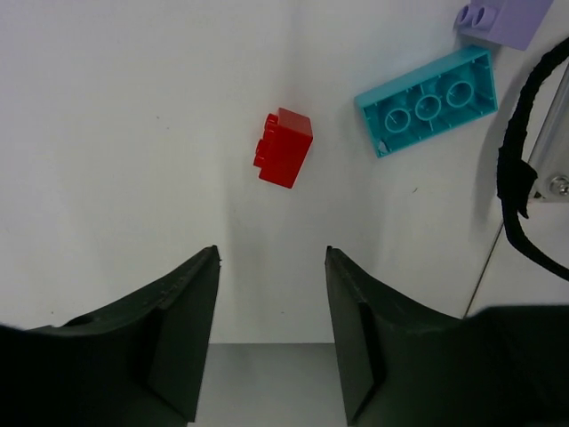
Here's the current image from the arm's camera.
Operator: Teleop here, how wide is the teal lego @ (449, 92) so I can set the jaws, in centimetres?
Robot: Something like 3.4 centimetres.
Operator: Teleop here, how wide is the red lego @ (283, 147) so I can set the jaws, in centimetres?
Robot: Something like 2.4 centimetres.
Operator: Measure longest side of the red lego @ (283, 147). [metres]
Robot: I'd say 0.040 metres.
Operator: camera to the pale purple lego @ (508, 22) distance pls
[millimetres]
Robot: 145 millimetres, roughly.
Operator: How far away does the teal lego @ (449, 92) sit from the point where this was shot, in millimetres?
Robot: About 169 millimetres.
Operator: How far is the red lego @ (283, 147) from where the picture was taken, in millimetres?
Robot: 175 millimetres or so.
